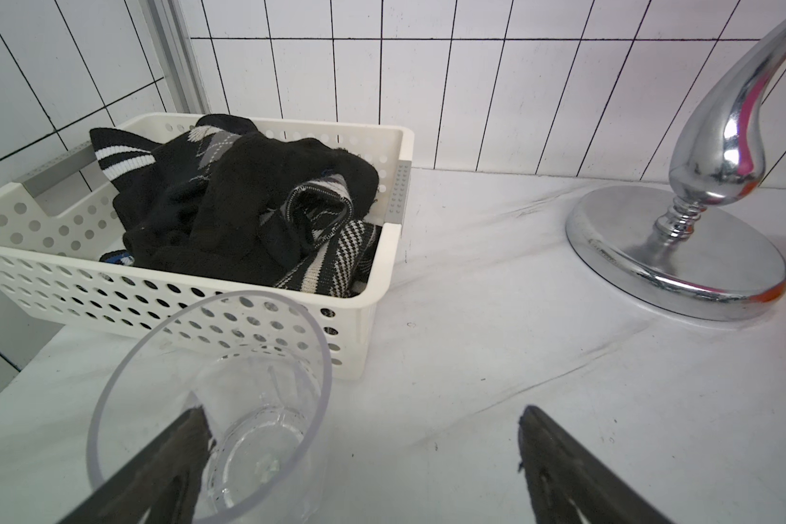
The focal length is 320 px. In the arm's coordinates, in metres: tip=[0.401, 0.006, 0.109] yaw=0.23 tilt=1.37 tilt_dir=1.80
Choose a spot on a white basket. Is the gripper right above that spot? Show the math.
White basket: pixel (123, 299)
Going straight down, the gripper lands at: (353, 518)
Offset right in the picture ~ -0.144 m
Offset up in the picture ~ 0.093 m
Picture right, in the arm's axes = (cos(yaw), sin(yaw)) = (cos(0.23), sin(0.23)) = (0.974, 0.228)
Picture up, in the arm's axes = (-sin(yaw), cos(yaw)) = (-0.228, 0.974)
Move = offset right * picture right + offset up * picture up = -0.144 * (0.974, 0.228) + 0.093 * (-0.228, 0.974) = (-0.161, 0.058) m
Goal = tip + move = (0.401, 0.006) + (-0.161, 0.058) = (0.240, 0.064) m
Distance to move = sqrt((-0.161)**2 + 0.058**2) = 0.171 m
Lined up (within 0.02 m)? 0.171 >= 0.02, so no
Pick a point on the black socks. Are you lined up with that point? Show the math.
Black socks: pixel (234, 200)
Going straight down, the gripper lands at: (353, 518)
Offset right in the picture ~ -0.083 m
Offset up in the picture ~ 0.154 m
Picture right, in the arm's axes = (cos(yaw), sin(yaw)) = (cos(0.23), sin(0.23)) = (0.974, 0.228)
Picture up, in the arm's axes = (-sin(yaw), cos(yaw)) = (-0.228, 0.974)
Move = offset right * picture right + offset up * picture up = -0.083 * (0.974, 0.228) + 0.154 * (-0.228, 0.974) = (-0.116, 0.131) m
Goal = tip + move = (0.401, 0.006) + (-0.116, 0.131) = (0.285, 0.137) m
Distance to move = sqrt((-0.116)**2 + 0.131**2) = 0.175 m
Lined up (within 0.02 m)? 0.175 >= 0.02, so no
